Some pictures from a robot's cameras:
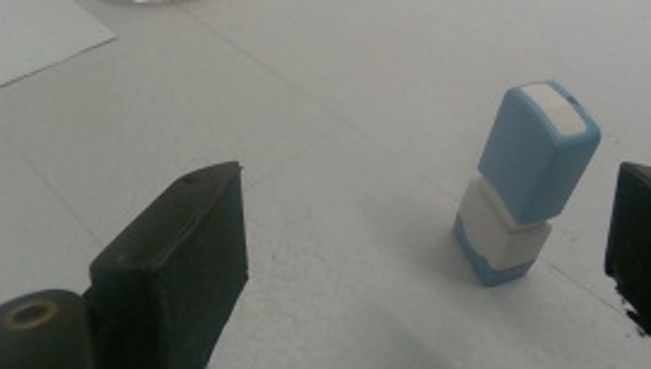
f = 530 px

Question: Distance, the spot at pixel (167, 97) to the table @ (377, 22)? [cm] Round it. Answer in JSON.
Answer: {"result_cm": 10}

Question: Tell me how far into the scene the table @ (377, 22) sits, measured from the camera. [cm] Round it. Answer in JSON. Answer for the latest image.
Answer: {"result_cm": 25}

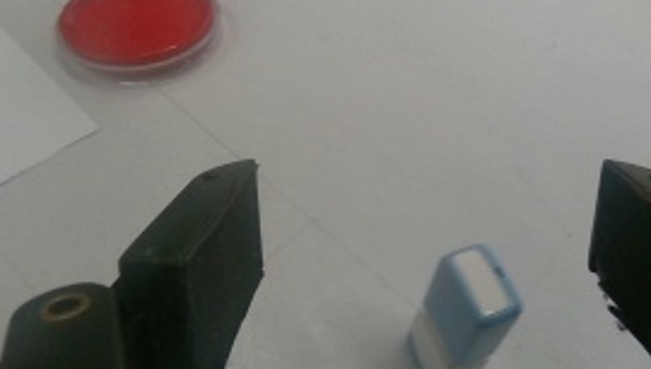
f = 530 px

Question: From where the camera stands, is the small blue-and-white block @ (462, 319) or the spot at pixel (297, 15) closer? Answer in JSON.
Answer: {"result": "small blue-and-white block @ (462, 319)"}

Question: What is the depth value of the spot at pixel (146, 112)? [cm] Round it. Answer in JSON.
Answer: {"result_cm": 26}

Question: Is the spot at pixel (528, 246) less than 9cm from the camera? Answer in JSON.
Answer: {"result": false}

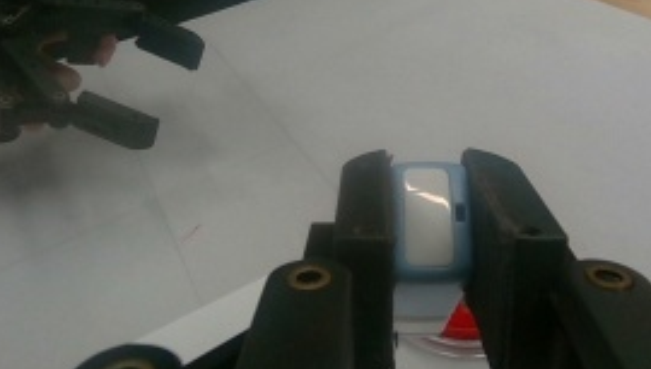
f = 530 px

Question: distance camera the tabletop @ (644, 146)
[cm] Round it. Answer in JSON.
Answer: {"result_cm": 29}

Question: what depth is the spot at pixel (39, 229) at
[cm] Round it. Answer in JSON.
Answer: {"result_cm": 33}

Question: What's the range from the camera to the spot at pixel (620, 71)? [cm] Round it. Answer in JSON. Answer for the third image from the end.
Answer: {"result_cm": 23}

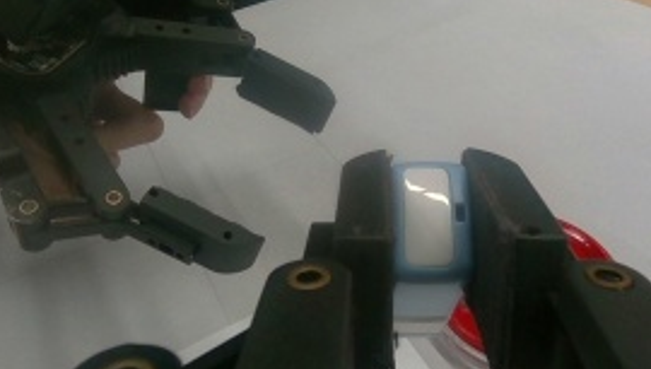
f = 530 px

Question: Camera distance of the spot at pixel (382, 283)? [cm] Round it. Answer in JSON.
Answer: {"result_cm": 8}

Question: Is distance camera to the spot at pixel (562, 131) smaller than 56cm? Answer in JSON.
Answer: {"result": true}

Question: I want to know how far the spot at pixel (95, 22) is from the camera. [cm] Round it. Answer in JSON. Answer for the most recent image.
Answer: {"result_cm": 19}

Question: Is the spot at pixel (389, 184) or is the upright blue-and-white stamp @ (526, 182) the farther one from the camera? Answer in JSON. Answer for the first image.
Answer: {"result": "spot at pixel (389, 184)"}

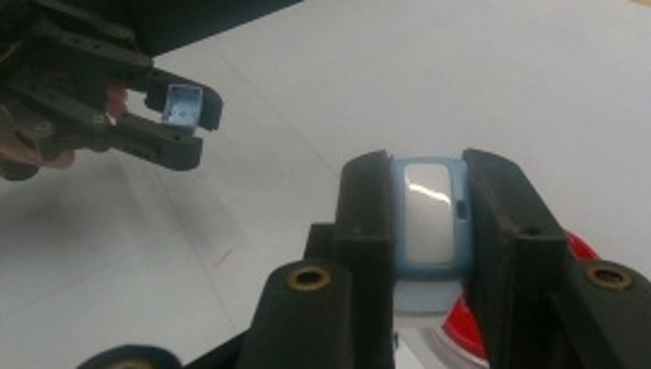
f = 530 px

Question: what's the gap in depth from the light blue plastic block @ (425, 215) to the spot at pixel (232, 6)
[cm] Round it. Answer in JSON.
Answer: {"result_cm": 109}

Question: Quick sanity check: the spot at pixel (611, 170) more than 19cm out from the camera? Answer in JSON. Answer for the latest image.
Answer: {"result": true}

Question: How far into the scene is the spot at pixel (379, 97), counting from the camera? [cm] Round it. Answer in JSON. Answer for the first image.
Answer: {"result_cm": 21}

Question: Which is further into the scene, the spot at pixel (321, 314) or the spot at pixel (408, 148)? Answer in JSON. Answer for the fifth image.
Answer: {"result": "spot at pixel (408, 148)"}

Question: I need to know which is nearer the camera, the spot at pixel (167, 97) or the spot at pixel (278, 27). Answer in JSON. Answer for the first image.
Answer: {"result": "spot at pixel (167, 97)"}

